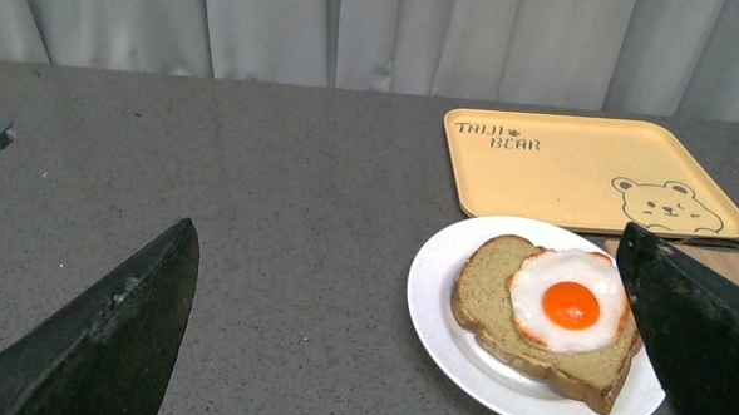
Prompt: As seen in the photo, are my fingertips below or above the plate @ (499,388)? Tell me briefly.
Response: In the photo, the fingertips are above the plate @ (499,388).

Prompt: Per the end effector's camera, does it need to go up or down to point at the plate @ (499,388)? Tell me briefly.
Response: Down, in its own frame.

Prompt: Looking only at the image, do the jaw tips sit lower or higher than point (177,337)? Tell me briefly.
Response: The jaw tips are higher in the image.

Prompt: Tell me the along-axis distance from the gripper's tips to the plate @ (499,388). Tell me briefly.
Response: 0.137 m in the pointing direction.

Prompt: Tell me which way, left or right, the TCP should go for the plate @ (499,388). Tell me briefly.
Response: Right, as far as I can tell.

